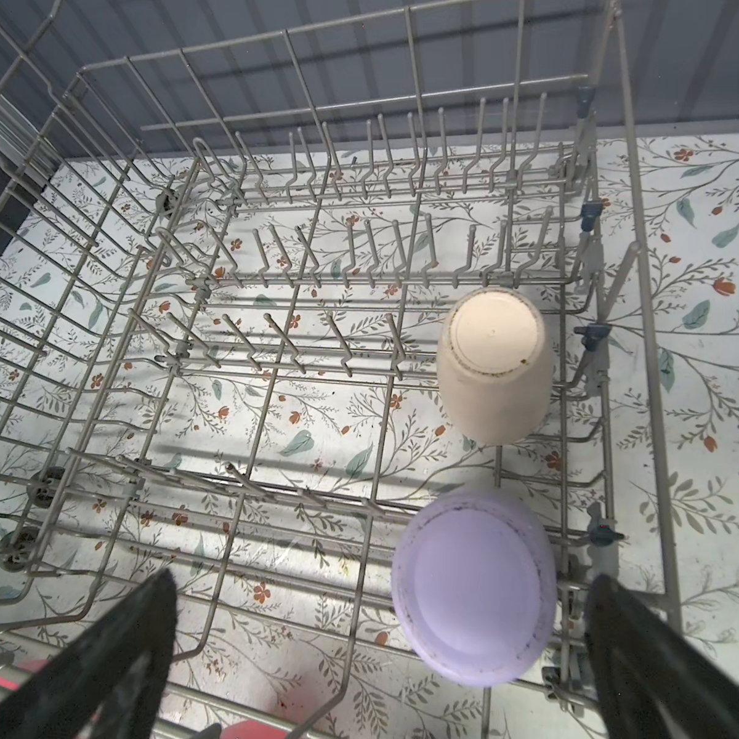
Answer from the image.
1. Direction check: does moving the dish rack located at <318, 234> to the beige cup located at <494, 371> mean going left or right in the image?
right
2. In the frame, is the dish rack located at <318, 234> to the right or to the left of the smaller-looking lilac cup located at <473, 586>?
left
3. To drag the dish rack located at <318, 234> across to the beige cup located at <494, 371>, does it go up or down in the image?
down
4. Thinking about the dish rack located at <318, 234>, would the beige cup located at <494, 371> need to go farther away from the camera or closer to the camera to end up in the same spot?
farther
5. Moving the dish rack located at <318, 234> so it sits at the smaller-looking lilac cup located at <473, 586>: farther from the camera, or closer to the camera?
closer
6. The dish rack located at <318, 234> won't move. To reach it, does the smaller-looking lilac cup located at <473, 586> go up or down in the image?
up
